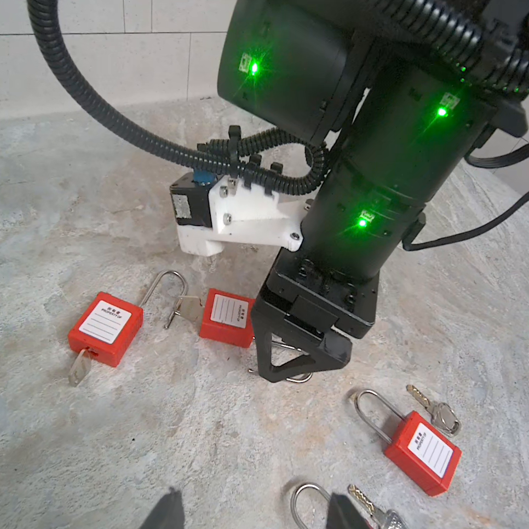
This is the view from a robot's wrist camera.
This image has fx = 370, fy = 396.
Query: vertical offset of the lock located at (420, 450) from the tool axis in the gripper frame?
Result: down by 136 millimetres
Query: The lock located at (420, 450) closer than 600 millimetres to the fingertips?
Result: yes
